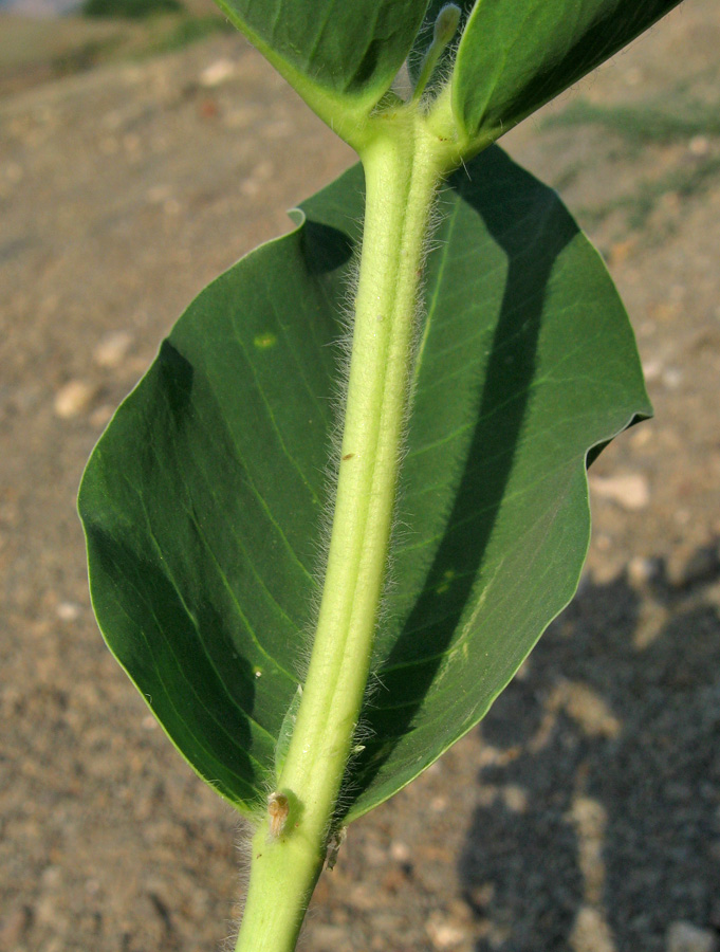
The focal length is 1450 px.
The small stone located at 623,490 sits 84 cm from the camera.
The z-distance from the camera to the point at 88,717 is 80 cm.
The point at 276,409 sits 46 cm from the camera.
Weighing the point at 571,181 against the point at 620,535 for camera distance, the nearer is the point at 620,535.
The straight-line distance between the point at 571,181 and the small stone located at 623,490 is 36 cm.
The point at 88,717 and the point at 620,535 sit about 31 cm from each other.
